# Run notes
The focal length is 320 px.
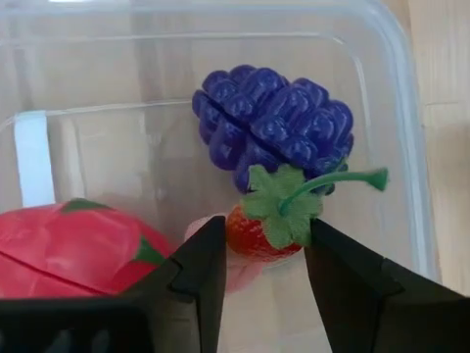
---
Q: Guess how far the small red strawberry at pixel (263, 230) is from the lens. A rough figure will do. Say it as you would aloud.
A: nine centimetres
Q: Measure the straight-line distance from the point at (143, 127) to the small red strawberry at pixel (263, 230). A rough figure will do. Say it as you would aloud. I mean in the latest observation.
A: eight centimetres
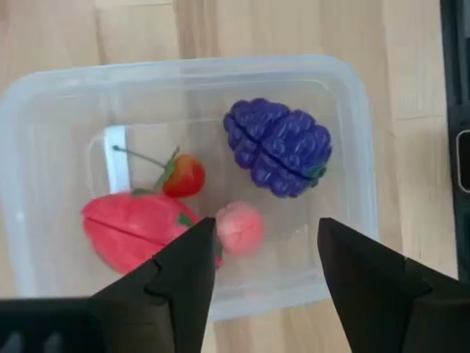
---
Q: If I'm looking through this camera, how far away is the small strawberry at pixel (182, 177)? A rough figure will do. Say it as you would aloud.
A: eighteen centimetres
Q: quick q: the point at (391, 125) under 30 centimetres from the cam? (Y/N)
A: Y
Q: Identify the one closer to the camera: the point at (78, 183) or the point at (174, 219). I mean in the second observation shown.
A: the point at (174, 219)
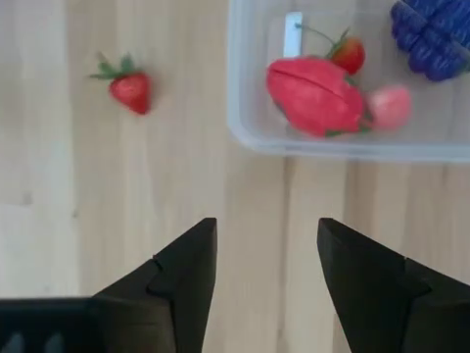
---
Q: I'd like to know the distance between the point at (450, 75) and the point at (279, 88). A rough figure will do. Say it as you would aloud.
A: ten centimetres
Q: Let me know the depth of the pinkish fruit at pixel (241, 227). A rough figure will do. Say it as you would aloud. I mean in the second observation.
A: seventeen centimetres
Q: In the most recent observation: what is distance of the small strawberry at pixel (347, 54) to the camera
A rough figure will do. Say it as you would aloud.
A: twenty-one centimetres
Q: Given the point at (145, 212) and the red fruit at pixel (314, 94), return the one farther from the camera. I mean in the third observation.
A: the point at (145, 212)
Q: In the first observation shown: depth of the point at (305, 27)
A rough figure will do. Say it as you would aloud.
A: fifteen centimetres
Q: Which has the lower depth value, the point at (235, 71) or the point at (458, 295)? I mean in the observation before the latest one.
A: the point at (458, 295)
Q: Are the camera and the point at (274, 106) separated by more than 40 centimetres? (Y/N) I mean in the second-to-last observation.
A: N
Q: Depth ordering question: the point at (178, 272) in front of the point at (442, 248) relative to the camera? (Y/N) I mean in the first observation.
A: Y
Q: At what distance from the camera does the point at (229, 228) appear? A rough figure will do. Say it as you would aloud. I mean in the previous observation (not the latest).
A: seventeen centimetres
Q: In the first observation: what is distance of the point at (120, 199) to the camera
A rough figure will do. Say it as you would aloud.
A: fourteen centimetres
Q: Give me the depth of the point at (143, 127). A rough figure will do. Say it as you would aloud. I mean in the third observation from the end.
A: fourteen centimetres
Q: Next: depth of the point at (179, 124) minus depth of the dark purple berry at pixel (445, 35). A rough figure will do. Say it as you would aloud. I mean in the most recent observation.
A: eight centimetres
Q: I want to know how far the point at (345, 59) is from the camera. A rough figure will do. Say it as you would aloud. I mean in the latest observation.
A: twenty-one centimetres
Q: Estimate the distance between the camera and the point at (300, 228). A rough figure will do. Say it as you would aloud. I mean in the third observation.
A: twenty-five centimetres
